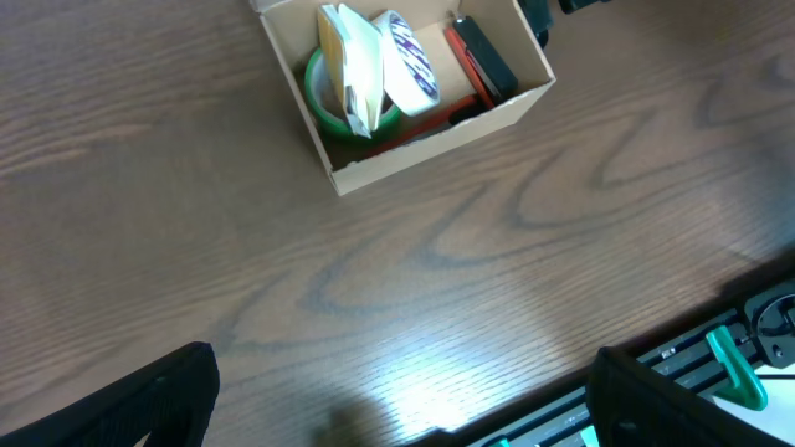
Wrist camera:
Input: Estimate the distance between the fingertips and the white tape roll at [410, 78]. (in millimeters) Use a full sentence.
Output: The distance separating the white tape roll at [410, 78] from the fingertips is 271mm.
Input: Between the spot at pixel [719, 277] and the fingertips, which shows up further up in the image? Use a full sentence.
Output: The spot at pixel [719, 277] is further up in the image.
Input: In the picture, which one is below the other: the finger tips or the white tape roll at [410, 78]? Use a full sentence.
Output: The finger tips appear below the white tape roll at [410, 78] in the picture.
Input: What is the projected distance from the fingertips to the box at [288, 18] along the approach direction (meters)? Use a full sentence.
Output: Along the tool axis, the box at [288, 18] sits beyond the tool tip by 0.287m.
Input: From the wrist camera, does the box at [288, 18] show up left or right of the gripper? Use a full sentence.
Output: To line up with the box at [288, 18], the gripper must shift left.
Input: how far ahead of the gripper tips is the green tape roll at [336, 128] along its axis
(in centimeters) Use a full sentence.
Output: Ignoring sideways offset, the green tape roll at [336, 128] is ahead of the fingertips along the approach axis by 27.9cm.
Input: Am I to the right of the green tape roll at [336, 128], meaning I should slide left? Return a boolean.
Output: True
